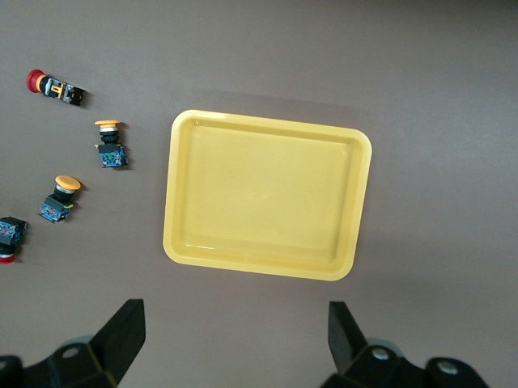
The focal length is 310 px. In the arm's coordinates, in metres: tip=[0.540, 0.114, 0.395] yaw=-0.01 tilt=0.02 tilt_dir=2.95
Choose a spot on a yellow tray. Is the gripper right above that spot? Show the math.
Yellow tray: at (267, 191)
Spot straight below the gripper: (257, 203)
Error right in the image ≈ 0.018 m
Error up in the image ≈ 0.021 m
Image right, in the arm's axes = (cos(yaw), sin(yaw)) = (cos(-0.01), sin(-0.01)) = (1.000, -0.010)
Image up, in the arm's axes = (-sin(yaw), cos(yaw)) = (0.010, 1.000)
Move = error right * image right + error up * image up = 0.018 * (1.000, -0.010) + 0.021 * (0.010, 1.000) = (0.018, 0.021) m
Goal = tip + move = (0.540, 0.114) + (0.018, 0.021) = (0.558, 0.135) m
Distance to move = sqrt(0.018^2 + 0.021^2) = 0.028 m
Lined up (within 0.02 m)? 0.028 >= 0.02, so no
